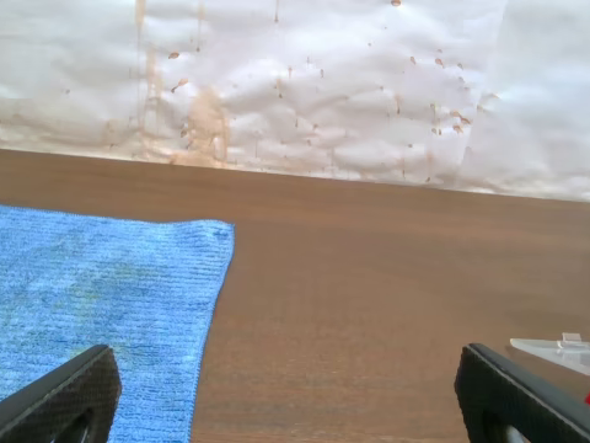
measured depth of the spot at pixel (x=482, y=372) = 0.083 meters.
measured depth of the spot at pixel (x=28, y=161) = 0.571 meters.
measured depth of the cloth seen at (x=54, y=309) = 0.326 meters.
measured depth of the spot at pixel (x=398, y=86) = 0.578 meters.
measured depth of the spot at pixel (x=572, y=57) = 0.568 meters.
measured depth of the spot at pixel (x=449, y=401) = 0.298 meters.
